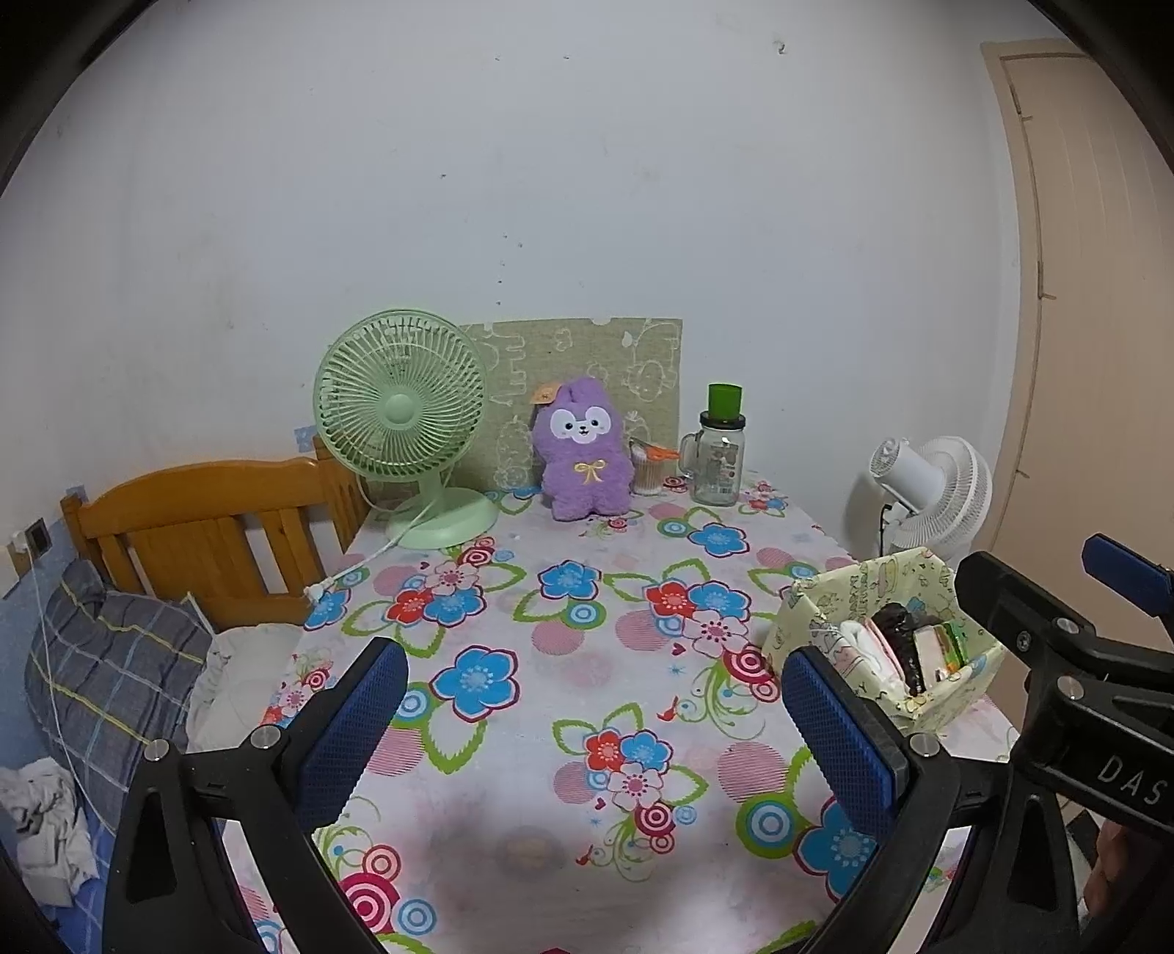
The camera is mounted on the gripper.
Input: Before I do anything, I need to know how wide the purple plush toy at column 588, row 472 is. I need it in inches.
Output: 4.9 in or so.
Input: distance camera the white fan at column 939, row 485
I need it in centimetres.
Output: Depth: 71.4 cm.
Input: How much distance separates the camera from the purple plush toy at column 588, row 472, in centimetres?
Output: Roughly 65.5 cm.
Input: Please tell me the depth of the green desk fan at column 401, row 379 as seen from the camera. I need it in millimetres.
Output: It's roughly 467 mm from the lens.
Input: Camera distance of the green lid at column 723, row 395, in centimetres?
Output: Estimated at 64.0 cm.
